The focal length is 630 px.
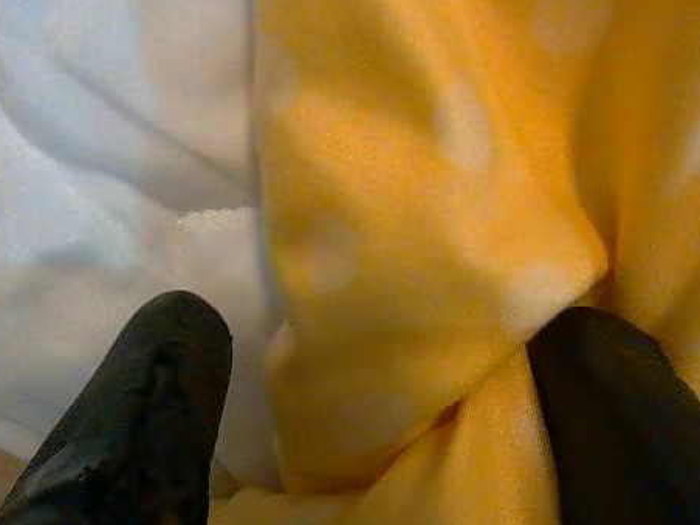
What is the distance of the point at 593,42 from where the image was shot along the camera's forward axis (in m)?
0.081

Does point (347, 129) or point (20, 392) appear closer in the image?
point (347, 129)

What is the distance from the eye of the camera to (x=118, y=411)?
66mm

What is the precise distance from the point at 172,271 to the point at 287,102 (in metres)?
0.047

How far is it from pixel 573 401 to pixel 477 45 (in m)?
0.047

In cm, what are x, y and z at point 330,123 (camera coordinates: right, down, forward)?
(-0.3, -1.8, 8.1)

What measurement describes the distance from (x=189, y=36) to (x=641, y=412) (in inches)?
3.31

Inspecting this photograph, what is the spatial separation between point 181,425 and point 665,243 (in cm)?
6.3

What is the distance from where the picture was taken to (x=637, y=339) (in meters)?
0.083

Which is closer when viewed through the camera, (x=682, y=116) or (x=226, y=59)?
(x=682, y=116)

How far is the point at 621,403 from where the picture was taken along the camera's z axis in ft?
0.245

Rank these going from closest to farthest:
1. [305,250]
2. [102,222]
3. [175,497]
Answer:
1. [175,497]
2. [305,250]
3. [102,222]

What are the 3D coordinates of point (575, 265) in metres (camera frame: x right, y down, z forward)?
(0.029, 0.000, 0.083)

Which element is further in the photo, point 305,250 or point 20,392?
point 20,392

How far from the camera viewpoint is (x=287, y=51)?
0.083 meters

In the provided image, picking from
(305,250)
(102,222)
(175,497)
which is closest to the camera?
(175,497)

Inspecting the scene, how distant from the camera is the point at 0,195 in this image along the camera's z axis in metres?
0.114

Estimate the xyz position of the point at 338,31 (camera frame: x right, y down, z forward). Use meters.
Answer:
(-0.002, -0.028, 0.078)

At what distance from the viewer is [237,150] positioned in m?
0.104

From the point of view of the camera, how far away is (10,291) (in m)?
0.118

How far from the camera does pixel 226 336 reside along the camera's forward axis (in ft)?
0.302
